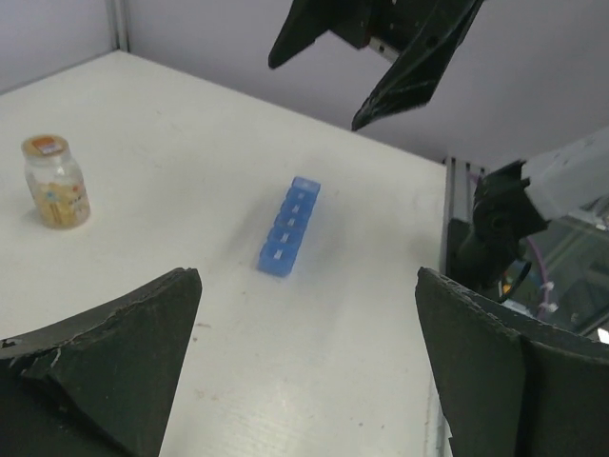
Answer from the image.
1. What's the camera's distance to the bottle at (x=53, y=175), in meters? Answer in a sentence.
The distance between the lens and the bottle at (x=53, y=175) is 0.369 m.
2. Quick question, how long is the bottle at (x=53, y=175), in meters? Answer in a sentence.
The object referred to as the bottle at (x=53, y=175) is roughly 0.099 m long.
